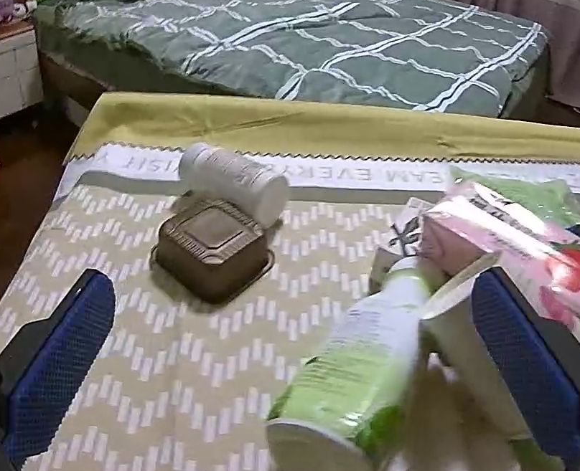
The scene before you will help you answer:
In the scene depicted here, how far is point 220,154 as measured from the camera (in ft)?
1.14

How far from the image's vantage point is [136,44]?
120.2 cm

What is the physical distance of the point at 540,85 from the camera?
1792mm

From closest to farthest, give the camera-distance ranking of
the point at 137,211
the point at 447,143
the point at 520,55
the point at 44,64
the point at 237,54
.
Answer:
1. the point at 137,211
2. the point at 447,143
3. the point at 237,54
4. the point at 520,55
5. the point at 44,64

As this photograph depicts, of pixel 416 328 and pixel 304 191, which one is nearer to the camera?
pixel 416 328

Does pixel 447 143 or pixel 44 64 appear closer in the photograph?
pixel 447 143

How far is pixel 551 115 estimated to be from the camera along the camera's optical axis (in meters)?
2.49

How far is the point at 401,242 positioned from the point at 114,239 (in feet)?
0.71

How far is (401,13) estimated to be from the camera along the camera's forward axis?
5.608 feet

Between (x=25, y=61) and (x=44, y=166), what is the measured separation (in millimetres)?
502

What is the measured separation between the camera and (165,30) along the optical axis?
128.7 centimetres

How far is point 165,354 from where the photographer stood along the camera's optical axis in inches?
10.19

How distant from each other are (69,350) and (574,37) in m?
3.28

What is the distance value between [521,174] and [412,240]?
230 mm

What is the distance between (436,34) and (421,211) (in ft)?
4.68

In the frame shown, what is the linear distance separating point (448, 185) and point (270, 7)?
4.703 ft

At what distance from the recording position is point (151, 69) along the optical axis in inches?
47.80

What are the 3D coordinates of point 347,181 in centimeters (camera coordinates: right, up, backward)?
(5.5, 5.0, -41.2)

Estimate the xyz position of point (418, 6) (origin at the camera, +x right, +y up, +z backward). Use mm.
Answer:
(638, 1098, -1877)

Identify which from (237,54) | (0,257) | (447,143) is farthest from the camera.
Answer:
(0,257)

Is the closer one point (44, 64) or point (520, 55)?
point (520, 55)

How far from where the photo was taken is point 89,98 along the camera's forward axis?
60.26 inches

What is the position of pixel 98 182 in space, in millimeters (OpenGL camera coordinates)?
(-175, 44, -376)
